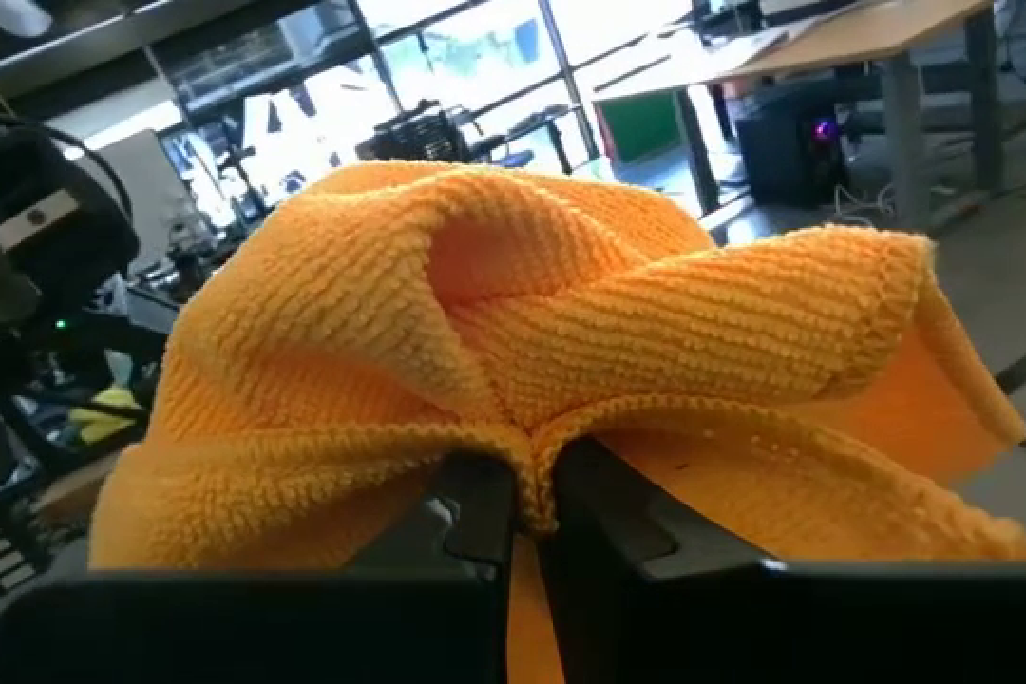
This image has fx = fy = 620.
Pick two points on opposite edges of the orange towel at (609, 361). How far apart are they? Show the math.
Real size ≈ 13.8 cm
Edges: (165, 368), (974, 357)
Size in the image = √((974 - 165)² + (368 - 357)²) = 809 px
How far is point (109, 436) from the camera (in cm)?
143.7
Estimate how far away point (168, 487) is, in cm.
9.8
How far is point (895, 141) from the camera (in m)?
2.285
